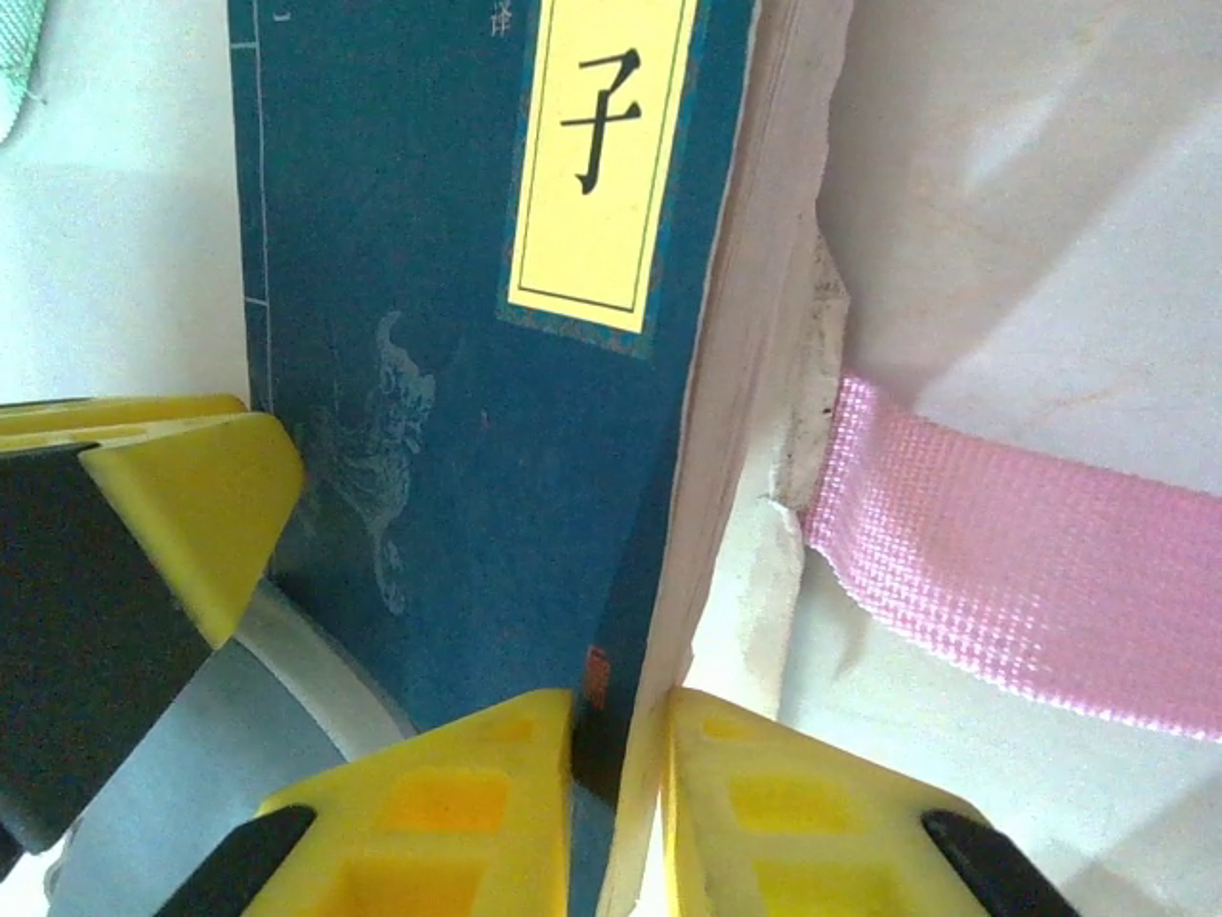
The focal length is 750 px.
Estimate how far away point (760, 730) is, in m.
0.078
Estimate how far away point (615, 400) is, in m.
0.084
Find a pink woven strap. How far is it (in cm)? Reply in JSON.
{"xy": [1032, 554], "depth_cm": 9.6}
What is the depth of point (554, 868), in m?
0.071
